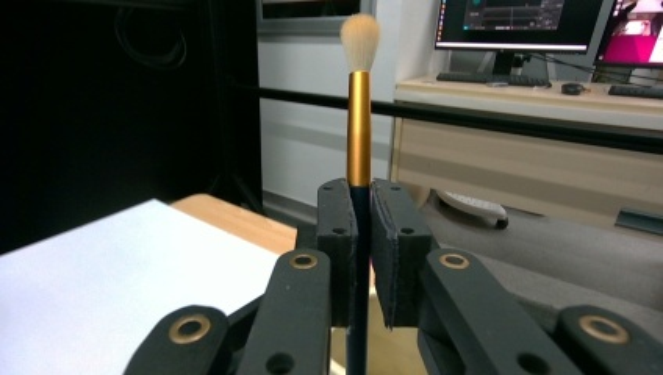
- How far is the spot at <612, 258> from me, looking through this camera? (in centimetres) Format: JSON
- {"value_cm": 154.3}
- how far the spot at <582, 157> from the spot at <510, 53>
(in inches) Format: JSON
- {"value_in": 25.7}
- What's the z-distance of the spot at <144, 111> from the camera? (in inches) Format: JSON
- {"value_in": 53.8}
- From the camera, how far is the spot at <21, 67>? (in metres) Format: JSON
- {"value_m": 1.041}
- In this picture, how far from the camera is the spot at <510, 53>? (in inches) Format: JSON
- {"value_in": 59.5}
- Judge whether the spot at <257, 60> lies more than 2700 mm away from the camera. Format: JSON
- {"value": false}
